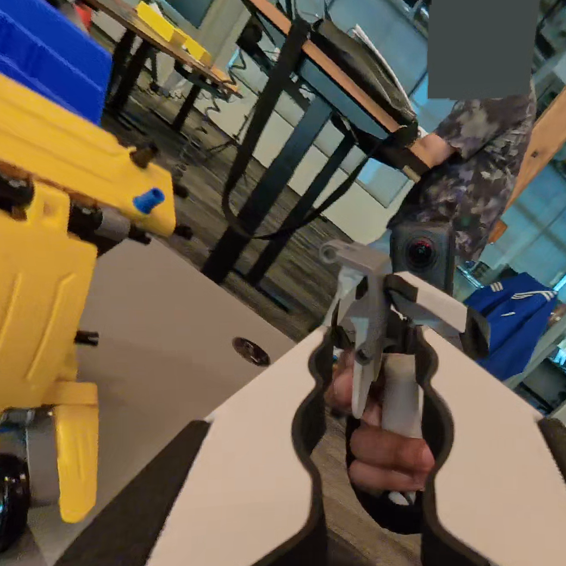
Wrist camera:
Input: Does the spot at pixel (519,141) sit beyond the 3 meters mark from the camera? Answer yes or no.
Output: no
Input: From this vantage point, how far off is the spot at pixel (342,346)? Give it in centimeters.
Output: 21.2 centimeters
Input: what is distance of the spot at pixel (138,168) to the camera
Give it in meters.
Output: 0.161 meters
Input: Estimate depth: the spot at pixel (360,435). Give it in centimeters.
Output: 23.1 centimeters
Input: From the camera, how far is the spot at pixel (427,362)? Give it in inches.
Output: 4.5 inches
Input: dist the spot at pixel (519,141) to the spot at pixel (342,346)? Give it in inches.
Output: 66.3 inches
